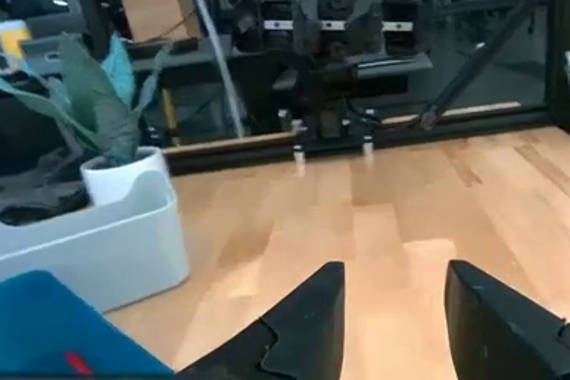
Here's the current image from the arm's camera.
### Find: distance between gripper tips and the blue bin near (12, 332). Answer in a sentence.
The distance separating the blue bin near (12, 332) from the fingertips is 38.1 cm.

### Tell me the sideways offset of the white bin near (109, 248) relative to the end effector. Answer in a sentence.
Centering the tool tip on the white bin near (109, 248) calls for a sideways translation of 21.8 cm to the left.

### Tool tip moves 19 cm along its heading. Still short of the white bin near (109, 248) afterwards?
yes

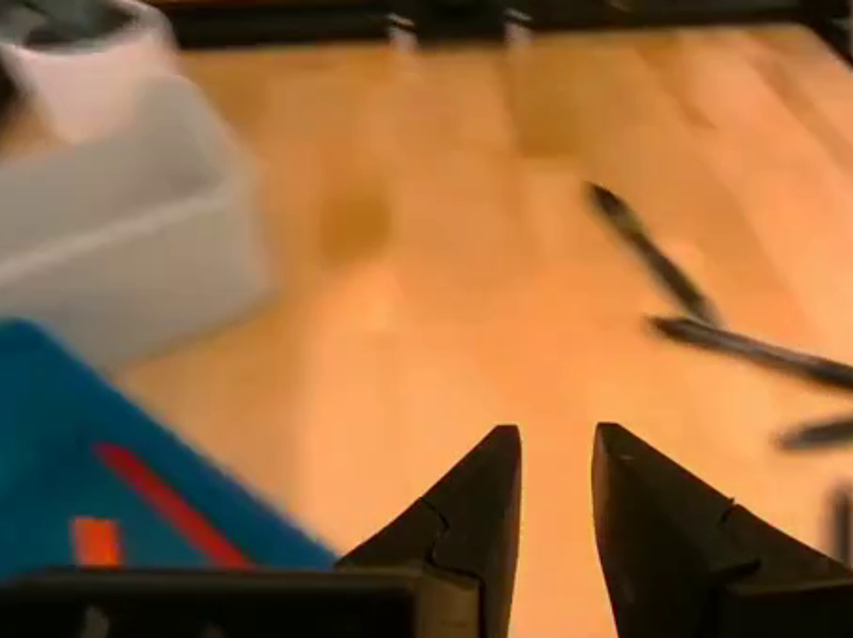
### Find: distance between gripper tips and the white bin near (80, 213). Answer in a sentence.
The distance separating the white bin near (80, 213) from the fingertips is 38.6 cm.

